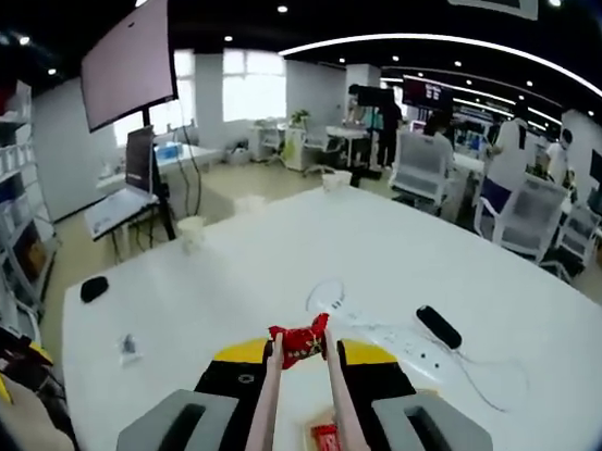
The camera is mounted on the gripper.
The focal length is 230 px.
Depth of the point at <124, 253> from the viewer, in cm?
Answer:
166.6 cm
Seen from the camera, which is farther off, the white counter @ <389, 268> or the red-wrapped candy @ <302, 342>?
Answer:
the white counter
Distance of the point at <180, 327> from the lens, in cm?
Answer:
36.8 cm
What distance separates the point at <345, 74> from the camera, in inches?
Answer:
229.2 in
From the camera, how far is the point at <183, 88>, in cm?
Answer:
362.4 cm
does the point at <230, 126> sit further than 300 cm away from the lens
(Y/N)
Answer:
Y
